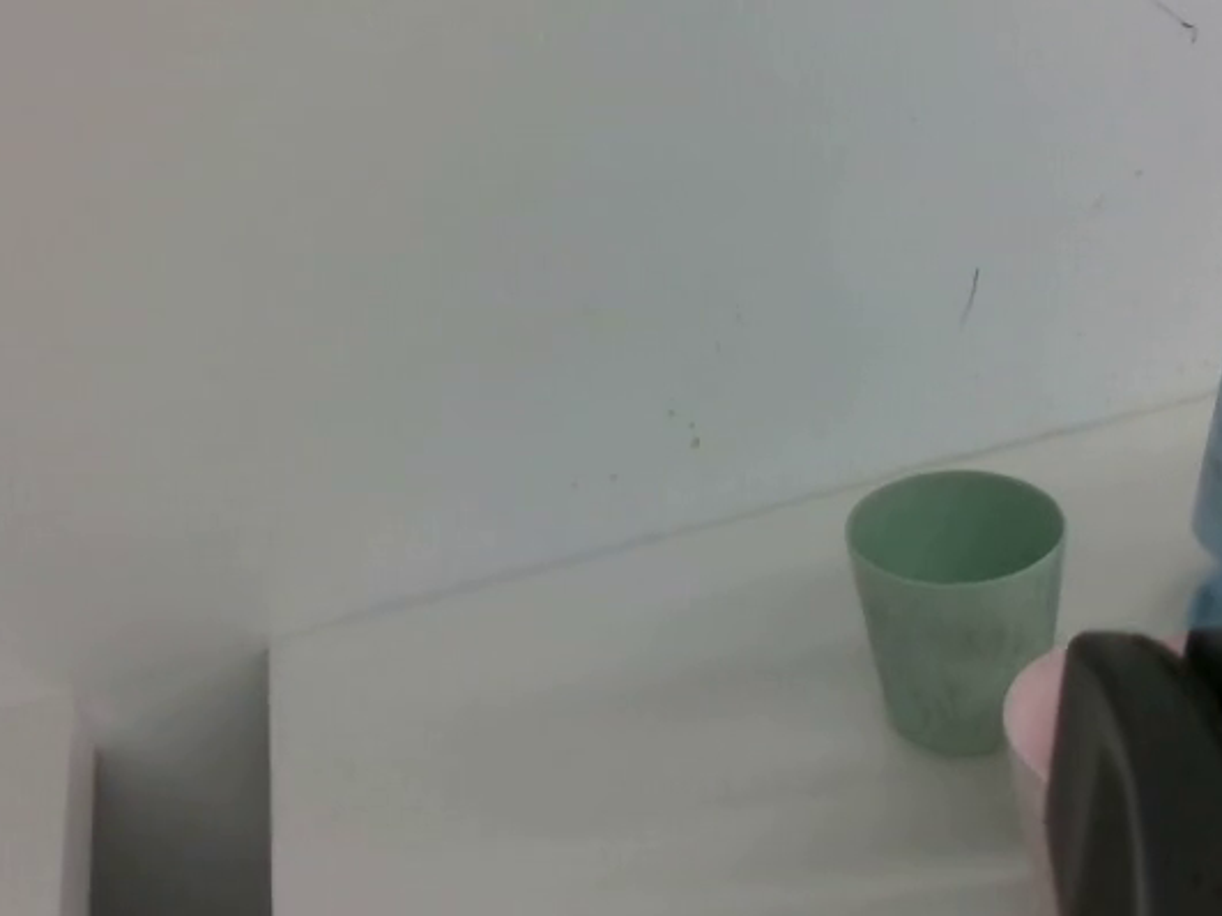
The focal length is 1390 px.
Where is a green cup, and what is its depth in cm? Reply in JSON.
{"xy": [956, 548], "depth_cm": 55.2}
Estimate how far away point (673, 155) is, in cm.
62.5
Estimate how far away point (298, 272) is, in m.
0.61
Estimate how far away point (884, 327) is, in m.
0.69
